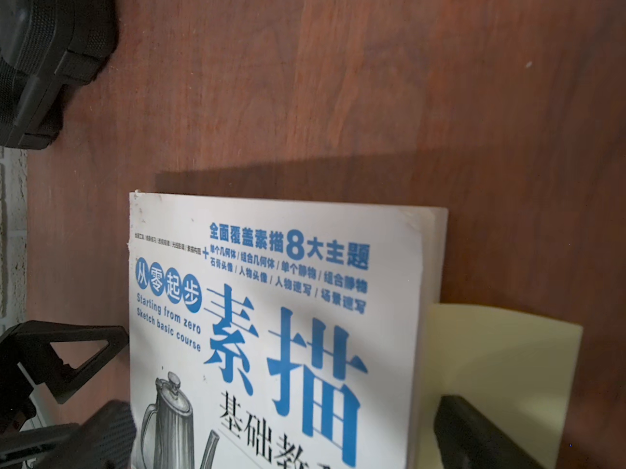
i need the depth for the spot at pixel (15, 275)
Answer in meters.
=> 0.527 m
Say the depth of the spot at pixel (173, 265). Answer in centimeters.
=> 17.2 cm
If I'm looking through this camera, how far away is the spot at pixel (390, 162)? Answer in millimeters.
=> 118 mm
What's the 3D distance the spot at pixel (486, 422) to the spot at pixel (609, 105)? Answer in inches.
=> 3.1 in
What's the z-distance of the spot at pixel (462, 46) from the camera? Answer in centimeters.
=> 10.3 cm
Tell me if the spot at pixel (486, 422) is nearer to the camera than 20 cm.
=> yes
